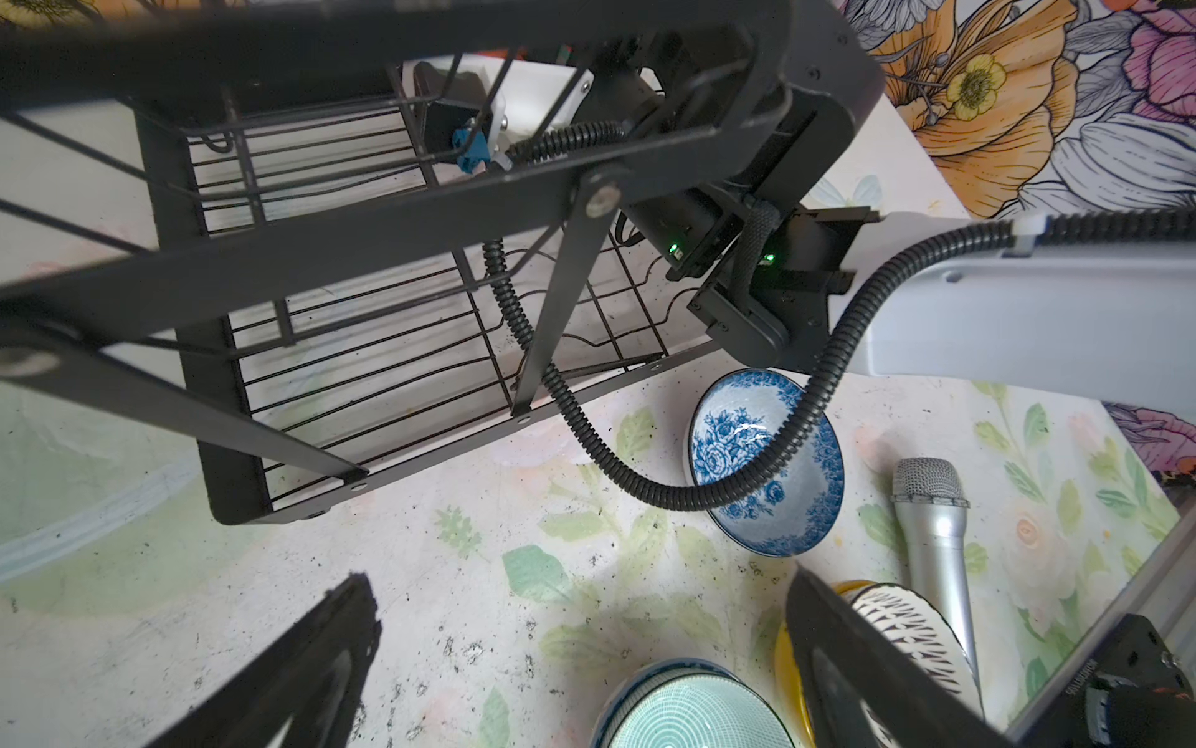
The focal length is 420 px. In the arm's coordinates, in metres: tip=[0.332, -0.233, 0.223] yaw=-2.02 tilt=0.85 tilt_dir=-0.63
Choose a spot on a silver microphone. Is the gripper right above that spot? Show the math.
Silver microphone: at (928, 492)
Where the gripper would land: (517, 556)
Offset right in the image ~ 0.314 m
Offset up in the image ~ 0.039 m
Image right, in the arm's axes = (cos(yaw), sin(yaw)) = (cos(-2.02), sin(-2.02)) = (-0.434, -0.901)
Image up, in the arm's axes = (-sin(yaw), cos(yaw)) = (0.901, -0.434)
Move = offset right * image right + offset up * image up = 0.314 * (-0.434, -0.901) + 0.039 * (0.901, -0.434) = (-0.101, -0.300) m
Goal = tip + move = (0.332, -0.233) + (-0.101, -0.300) = (0.231, -0.533) m
Distance to move = sqrt((-0.101)**2 + (-0.300)**2) = 0.317 m
Lined up (within 0.02 m)? 0.317 >= 0.02, so no
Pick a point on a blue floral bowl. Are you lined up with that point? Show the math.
Blue floral bowl: at (778, 523)
Where the gripper would land: (517, 556)
Offset right in the image ~ 0.186 m
Offset up in the image ~ 0.019 m
Image right, in the arm's axes = (cos(yaw), sin(yaw)) = (cos(-2.02), sin(-2.02)) = (-0.434, -0.901)
Image up, in the arm's axes = (-sin(yaw), cos(yaw)) = (0.901, -0.434)
Move = offset right * image right + offset up * image up = 0.186 * (-0.434, -0.901) + 0.019 * (0.901, -0.434) = (-0.064, -0.176) m
Goal = tip + move = (0.332, -0.233) + (-0.064, -0.176) = (0.268, -0.409) m
Distance to move = sqrt((-0.064)**2 + (-0.176)**2) = 0.187 m
Lined up (within 0.02 m)? 0.187 >= 0.02, so no
